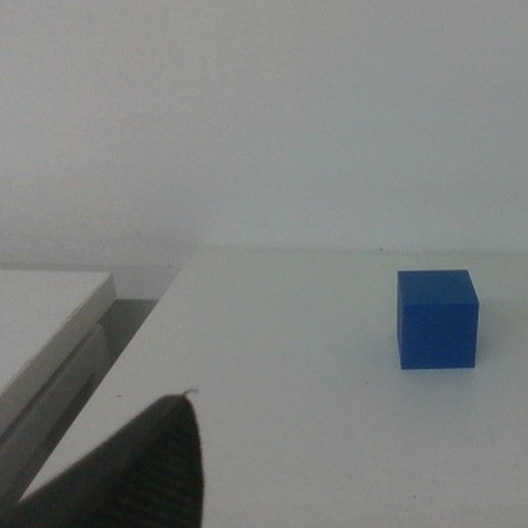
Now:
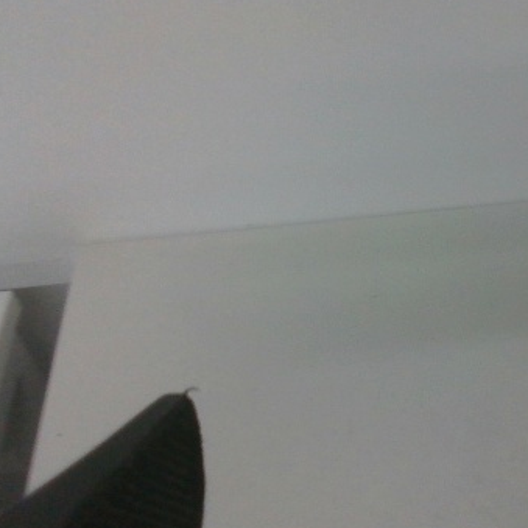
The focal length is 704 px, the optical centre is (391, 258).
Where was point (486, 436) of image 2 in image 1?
out of view
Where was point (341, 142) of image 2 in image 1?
[489, 147]
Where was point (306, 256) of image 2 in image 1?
hidden
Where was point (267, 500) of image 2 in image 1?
[357, 497]
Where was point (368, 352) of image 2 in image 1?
[505, 364]
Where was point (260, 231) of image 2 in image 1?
[380, 253]
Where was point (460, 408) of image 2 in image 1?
out of view
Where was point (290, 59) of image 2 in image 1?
[448, 33]
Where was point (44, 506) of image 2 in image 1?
on the gripper
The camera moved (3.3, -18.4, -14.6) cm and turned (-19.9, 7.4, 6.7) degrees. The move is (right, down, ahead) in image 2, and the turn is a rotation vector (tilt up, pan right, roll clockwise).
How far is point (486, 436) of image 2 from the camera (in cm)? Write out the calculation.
Match in image 1: out of view, so can't triangulate
Estimated depth ≈ 56.3 cm
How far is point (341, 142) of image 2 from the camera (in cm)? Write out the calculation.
Match in image 1: (489, 147)
Lens distortion: small
Corrected for the turn = (489, 147) rotated by (19.9, -7.4, -6.7) degrees = (373, -134)
Shift in y = -134 - 142 = -276 px
Pixels from centre = -134 - 258 = -392 px
Depth = (focal length · move down - pixels from centre · move ahead) / shift = (704 · (-18.4) - (-392) · (-14.6)) / (-276) = (-12953.6 - 5723.2) / (-276) = -18676.8 / (-276) = 67.7 cm
